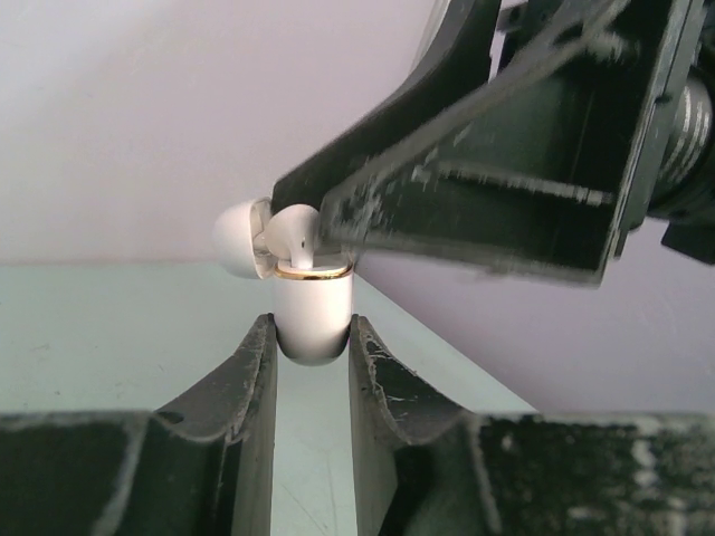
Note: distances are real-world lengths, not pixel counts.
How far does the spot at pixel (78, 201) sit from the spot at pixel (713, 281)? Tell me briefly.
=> That's roughly 80.6 centimeters.
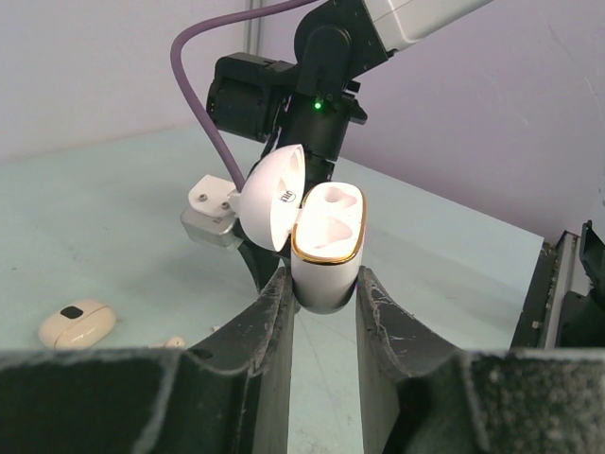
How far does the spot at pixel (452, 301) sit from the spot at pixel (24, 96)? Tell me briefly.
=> That's roughly 65.5 centimeters.
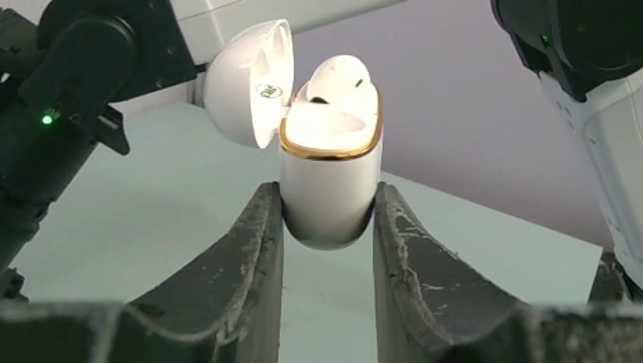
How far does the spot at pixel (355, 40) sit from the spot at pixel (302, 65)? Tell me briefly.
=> That's roughly 10.5 centimeters.
